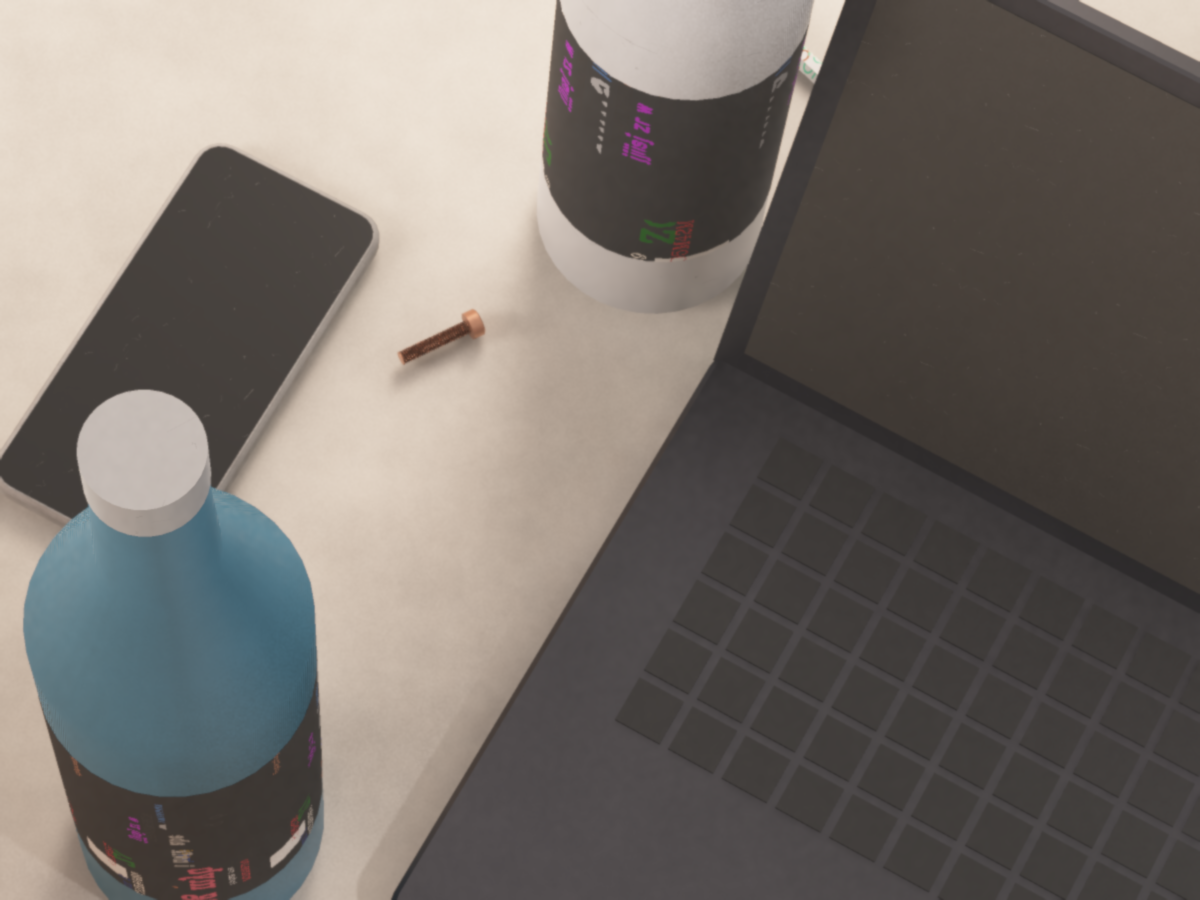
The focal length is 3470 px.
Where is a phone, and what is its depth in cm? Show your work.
Location: (200, 321)
Endpoints: (100, 299), (275, 414)
Apparent size = √((275 - 100)² + (414 - 299)²) = 209 px
Physical size ≈ 7.0 cm
Depth = focal length × physical size / apparent size = 3470 × 7.0 / 209 = 116.2 cm
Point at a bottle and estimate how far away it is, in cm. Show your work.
Location: (177, 670)
Endpoints: (26, 653), (316, 640)
Apparent size = √((316 - 26)² + (653 - 640)²) = 290 px
Physical size ≈ 7.5 cm
Depth = focal length × physical size / apparent size = 3470 × 7.5 / 290 = 89.7 cm
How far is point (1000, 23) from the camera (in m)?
0.985
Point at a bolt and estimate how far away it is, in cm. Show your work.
Location: (445, 337)
Endpoints: (400, 360), (481, 320)
Apparent size = √((481 - 400)² + (360 - 320)²) = 90 px
Physical size ≈ 3.0 cm
Depth = focal length × physical size / apparent size = 3470 × 3.0 / 90 = 115.7 cm
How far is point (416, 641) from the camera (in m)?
1.104
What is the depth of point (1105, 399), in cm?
106.6
